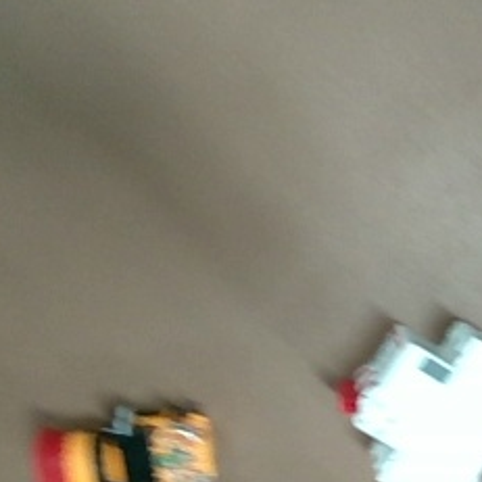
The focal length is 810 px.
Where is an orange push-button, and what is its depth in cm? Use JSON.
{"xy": [126, 455], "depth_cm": 35.9}
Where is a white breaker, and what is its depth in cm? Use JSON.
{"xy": [447, 422], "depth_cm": 35.1}
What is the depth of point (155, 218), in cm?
36.3
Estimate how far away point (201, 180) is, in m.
0.359
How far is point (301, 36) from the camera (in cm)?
34.6
